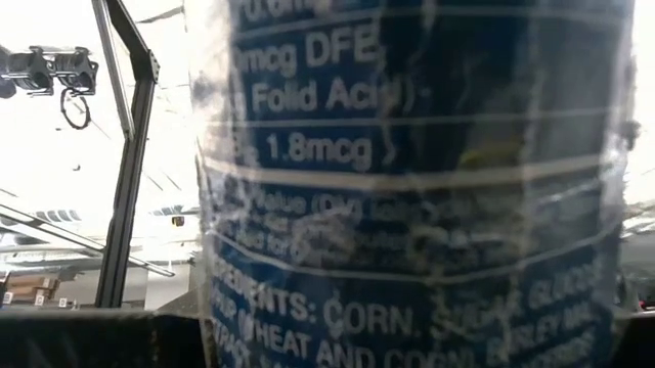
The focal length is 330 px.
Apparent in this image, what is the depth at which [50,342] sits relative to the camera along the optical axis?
3.5 centimetres

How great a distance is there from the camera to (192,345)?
4.3cm

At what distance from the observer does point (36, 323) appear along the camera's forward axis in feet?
0.11

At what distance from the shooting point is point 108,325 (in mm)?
35

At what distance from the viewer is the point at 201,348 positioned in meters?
0.04

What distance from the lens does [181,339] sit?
40 millimetres

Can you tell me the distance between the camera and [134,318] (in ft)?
0.11

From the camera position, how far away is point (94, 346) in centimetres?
3.5

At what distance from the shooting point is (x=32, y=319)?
0.114 ft

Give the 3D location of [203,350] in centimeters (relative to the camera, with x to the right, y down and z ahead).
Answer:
(-1.7, 2.3, 4.5)
